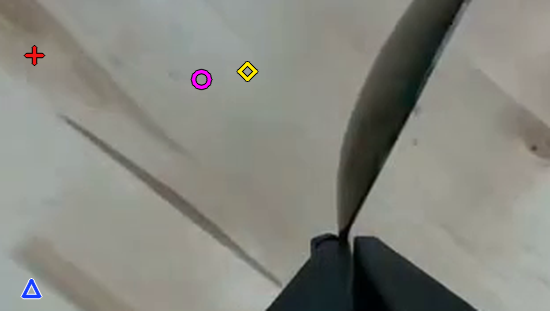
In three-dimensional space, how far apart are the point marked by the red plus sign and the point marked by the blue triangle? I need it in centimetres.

7.0

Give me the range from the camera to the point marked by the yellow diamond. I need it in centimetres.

17.2

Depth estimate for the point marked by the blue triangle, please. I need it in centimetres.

17.8

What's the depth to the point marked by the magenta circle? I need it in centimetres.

17.3

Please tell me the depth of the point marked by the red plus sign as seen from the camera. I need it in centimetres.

17.6

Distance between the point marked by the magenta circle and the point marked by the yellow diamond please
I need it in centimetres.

1.4

